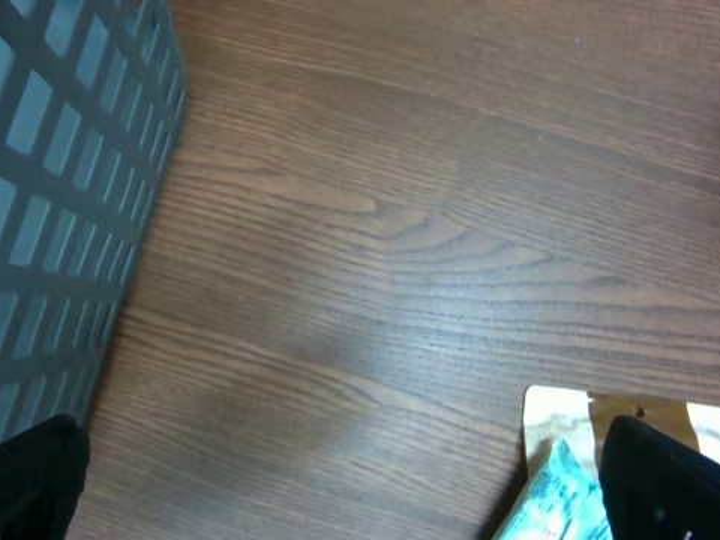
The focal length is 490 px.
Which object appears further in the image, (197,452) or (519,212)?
(519,212)

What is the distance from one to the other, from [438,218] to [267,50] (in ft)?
0.591

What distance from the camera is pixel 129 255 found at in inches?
12.14

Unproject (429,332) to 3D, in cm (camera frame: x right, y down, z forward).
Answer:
(4.8, 4.4, 34.5)

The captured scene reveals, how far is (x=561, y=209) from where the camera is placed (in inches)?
14.38

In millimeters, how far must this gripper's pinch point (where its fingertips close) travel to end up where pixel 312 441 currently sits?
250

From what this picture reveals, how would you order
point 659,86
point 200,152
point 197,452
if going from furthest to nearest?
point 659,86
point 200,152
point 197,452

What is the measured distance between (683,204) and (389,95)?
23.5 centimetres

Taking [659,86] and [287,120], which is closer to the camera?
[287,120]

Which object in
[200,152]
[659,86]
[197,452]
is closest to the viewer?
[197,452]

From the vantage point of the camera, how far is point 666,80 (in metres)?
0.386

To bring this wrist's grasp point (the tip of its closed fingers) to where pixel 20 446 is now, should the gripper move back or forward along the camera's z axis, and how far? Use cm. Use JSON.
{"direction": "back", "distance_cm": 2.2}

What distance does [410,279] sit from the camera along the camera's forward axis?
349mm

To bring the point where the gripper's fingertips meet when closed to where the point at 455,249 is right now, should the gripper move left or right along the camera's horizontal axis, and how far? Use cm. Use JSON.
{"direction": "right", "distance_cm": 7.4}

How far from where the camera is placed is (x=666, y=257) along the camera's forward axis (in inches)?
14.45

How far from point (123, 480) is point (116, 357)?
3.23 inches

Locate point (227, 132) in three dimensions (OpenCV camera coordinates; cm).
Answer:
(-9.7, -10.0, 35.2)

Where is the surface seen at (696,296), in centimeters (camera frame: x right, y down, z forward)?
(24.6, 1.9, 36.5)

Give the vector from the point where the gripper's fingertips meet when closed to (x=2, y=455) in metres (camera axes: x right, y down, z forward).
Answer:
(-0.049, -0.006, -0.025)

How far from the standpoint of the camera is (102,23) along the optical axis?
0.199 metres

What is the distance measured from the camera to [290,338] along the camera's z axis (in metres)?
0.337

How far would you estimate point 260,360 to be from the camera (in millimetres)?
333

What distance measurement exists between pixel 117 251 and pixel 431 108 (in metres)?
0.241

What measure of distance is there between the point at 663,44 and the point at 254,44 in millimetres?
319

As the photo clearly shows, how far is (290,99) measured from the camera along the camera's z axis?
359mm

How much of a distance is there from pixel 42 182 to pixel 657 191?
397mm
